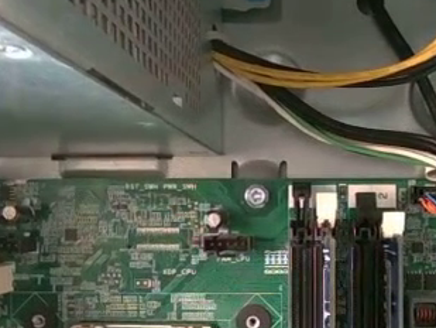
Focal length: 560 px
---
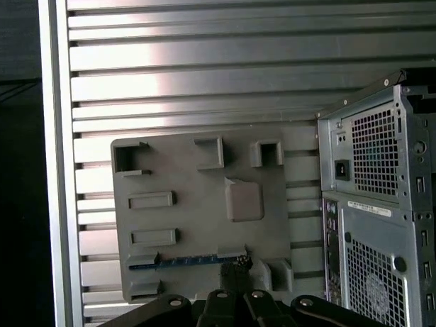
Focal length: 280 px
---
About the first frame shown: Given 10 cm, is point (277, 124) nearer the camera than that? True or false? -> False.
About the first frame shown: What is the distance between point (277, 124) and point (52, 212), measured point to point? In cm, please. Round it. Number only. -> 8
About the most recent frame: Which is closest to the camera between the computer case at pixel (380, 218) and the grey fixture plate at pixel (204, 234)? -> computer case
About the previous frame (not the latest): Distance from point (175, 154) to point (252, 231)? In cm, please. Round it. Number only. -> 4
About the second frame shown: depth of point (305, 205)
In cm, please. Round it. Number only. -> 37
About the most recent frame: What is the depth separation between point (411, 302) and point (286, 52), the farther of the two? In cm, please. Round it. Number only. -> 16
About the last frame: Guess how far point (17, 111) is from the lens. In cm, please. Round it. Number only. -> 117
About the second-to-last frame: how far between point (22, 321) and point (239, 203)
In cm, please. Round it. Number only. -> 9
